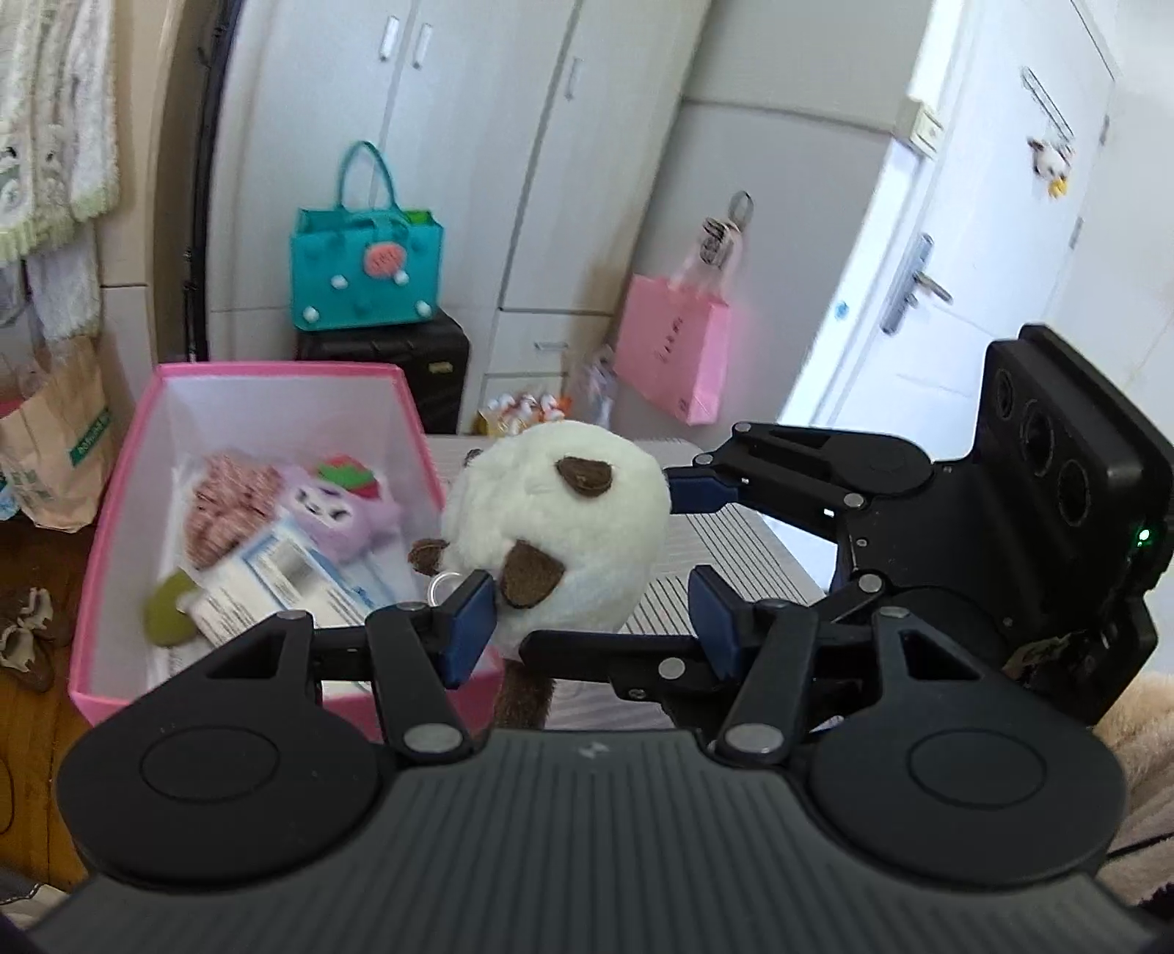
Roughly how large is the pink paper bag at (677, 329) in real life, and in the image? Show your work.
Physical size ≈ 28.3 cm
Opposite edges: (661, 408), (686, 285)
Apparent size = √((686 - 661)² + (408 - 285)²) = 126 px
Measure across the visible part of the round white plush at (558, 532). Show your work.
Physical size ≈ 7.3 cm
Opposite edges: (442, 566), (669, 501)
Apparent size = √((669 - 442)² + (566 - 501)²) = 236 px
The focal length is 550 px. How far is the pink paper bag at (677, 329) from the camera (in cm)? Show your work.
Distance from the camera = focal length · physical size / apparent size = 550 · 28.3 / 126 = 123.5 cm
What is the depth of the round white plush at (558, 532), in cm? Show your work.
Distance from the camera = focal length · physical size / apparent size = 550 · 7.3 / 236 = 17.0 cm
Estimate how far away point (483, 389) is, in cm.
144.6
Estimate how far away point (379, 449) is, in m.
0.448
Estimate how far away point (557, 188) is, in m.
1.197
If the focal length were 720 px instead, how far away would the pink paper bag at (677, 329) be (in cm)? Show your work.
Distance from the camera = focal length · physical size / apparent size = 720 · 28.3 / 126 = 161.7 cm
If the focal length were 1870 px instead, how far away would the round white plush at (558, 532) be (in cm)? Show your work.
Distance from the camera = focal length · physical size / apparent size = 1870 · 7.3 / 236 = 57.8 cm
